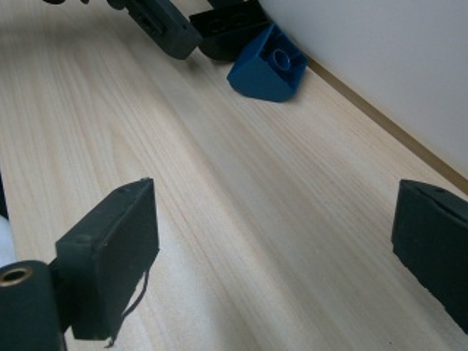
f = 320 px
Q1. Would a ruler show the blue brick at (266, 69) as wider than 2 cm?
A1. Yes.

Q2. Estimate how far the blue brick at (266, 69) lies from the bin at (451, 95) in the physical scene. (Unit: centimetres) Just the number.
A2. 8.9

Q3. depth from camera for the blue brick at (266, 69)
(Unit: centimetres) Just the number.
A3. 17.3

